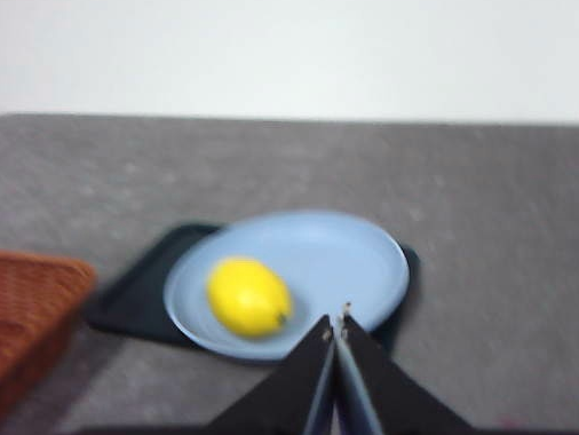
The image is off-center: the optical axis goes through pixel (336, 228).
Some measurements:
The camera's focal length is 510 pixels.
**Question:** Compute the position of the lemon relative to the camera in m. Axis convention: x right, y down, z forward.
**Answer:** -0.065, 0.049, 0.377

